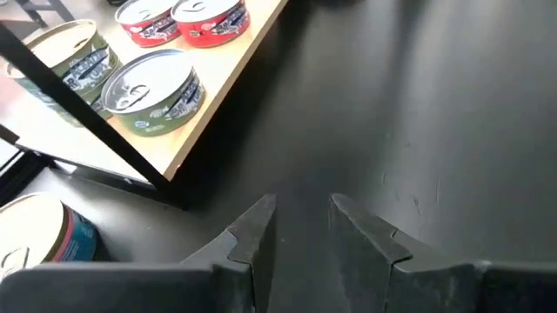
how far ahead of the gripper tips is the green-and-blue label seen at (184, 102) along its axis
[A] 75 mm
[B] 152 mm
[C] 306 mm
Answer:
[B]
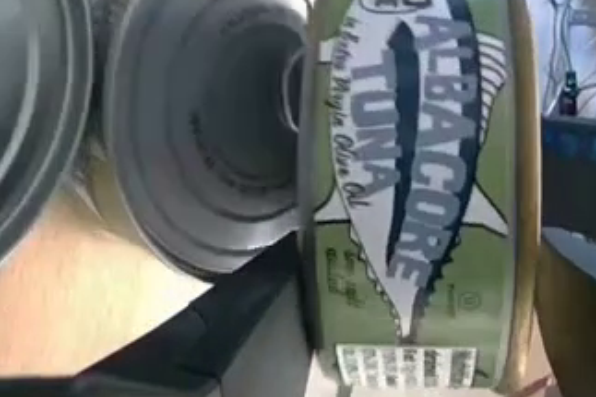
how far ahead of the gripper tips is the silver-lidded can seen at (190, 95) along its axis
A rough figure will do.
Answer:
6 mm
